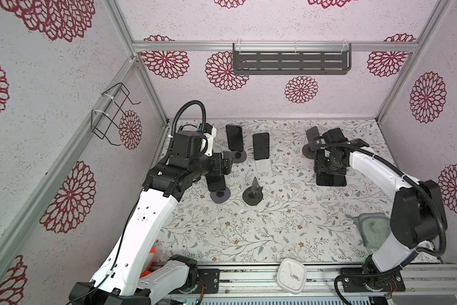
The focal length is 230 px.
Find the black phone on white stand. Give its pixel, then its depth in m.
(261, 139), 0.952 m
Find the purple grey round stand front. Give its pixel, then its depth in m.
(221, 195), 0.956 m
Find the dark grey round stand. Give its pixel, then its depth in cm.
(253, 195), 88.0 cm
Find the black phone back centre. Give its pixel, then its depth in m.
(235, 139), 0.996 m
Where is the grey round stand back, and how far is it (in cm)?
(235, 156), 106.5 cm
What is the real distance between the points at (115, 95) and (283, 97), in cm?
74.5
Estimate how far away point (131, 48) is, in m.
0.931
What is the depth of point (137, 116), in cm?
102.2
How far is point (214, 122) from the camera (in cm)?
123.4
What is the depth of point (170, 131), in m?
1.207
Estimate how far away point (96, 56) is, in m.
0.769
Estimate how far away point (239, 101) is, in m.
1.197
